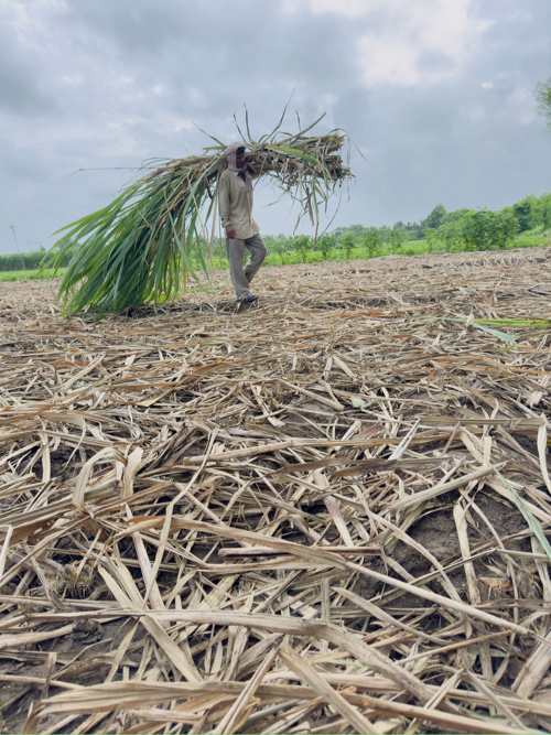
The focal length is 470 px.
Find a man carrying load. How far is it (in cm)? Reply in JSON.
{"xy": [239, 223], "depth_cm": 497.8}
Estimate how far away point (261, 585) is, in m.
1.71
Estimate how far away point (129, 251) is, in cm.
505.7
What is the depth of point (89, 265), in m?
4.96
